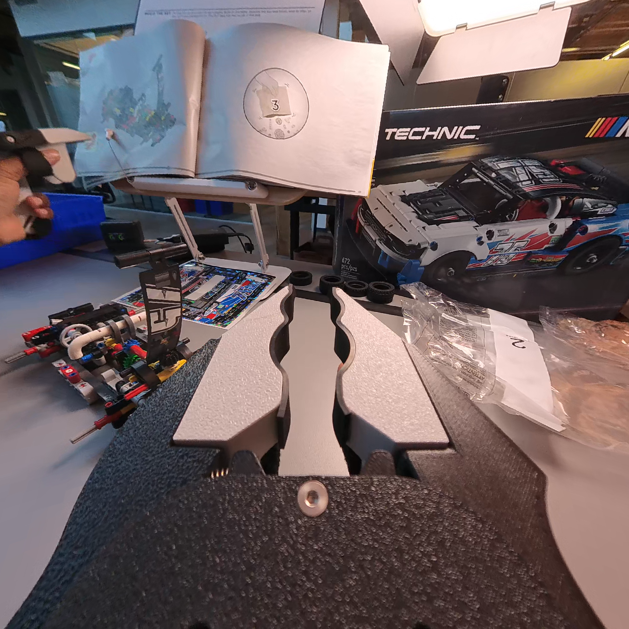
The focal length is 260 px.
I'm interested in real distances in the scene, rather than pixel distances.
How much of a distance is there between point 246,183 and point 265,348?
0.330 meters

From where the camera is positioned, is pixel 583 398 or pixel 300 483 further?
pixel 583 398

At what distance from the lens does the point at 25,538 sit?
150 mm

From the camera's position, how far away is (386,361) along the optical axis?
0.282ft

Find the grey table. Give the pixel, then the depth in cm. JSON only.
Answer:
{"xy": [41, 476], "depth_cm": 18.0}

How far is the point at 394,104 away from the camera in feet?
1.513

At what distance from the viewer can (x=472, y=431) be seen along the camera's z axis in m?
0.066

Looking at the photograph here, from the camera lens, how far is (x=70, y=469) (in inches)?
7.25

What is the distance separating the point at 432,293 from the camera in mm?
364

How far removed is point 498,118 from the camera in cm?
30.6

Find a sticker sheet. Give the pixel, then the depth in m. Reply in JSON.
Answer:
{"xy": [218, 296], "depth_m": 0.421}

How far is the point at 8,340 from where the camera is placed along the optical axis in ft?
1.014

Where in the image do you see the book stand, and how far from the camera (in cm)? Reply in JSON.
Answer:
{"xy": [204, 190], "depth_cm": 37.5}

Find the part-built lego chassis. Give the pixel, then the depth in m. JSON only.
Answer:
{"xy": [102, 354], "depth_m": 0.260}

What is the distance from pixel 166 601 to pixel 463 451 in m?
0.061

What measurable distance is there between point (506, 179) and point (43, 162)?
1.873 ft

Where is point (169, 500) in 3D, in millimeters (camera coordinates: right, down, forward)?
(-27, 35, 49)

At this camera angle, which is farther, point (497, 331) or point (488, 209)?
point (488, 209)

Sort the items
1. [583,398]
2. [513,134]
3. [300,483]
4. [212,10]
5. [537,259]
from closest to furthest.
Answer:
[300,483], [583,398], [513,134], [537,259], [212,10]

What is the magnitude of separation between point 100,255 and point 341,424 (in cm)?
71.6

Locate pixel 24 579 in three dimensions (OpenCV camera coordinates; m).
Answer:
(-0.150, 0.136, 0.136)
